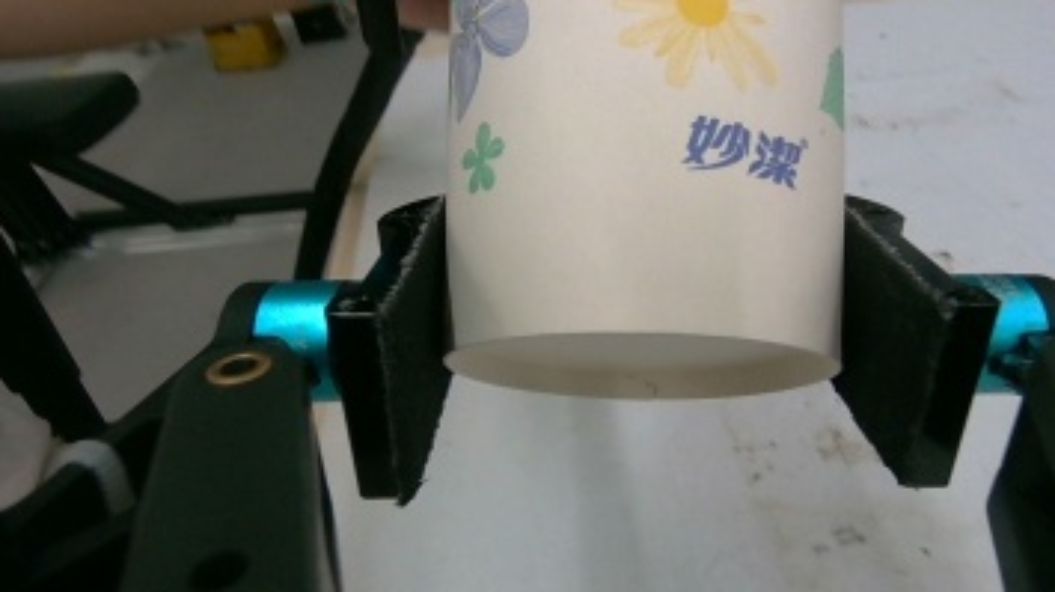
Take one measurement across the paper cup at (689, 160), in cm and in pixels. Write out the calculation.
Real size ≈ 5.4 cm
Edge pixels: (450, 160), (839, 160)
Apparent size = 839 - 450 = 389 px
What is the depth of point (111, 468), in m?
0.067
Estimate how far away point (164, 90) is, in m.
2.268
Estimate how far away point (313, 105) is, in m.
2.072
